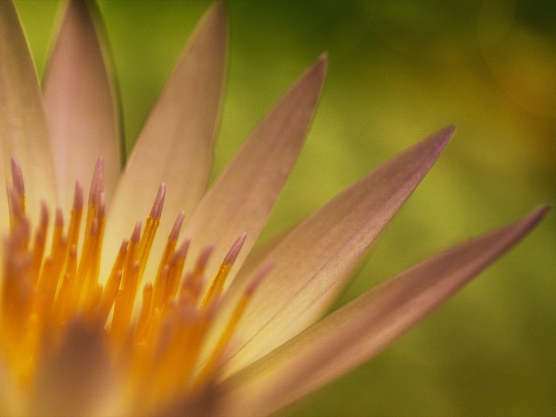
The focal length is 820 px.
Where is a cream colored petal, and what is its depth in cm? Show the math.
Location: (328, 248)
Edge pixels: (228, 372), (450, 126)
Apparent size = √((450 - 228)² + (372 - 126)²) = 331 px
Actual size ≈ 3.8 cm
Depth = focal length · actual size / apparent size = 820 · 3.8 / 331 = 9.4 cm
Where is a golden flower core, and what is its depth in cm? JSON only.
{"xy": [92, 305], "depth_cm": 9.3}
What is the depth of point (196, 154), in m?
0.11
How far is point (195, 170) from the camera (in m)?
0.11
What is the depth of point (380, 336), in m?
0.08
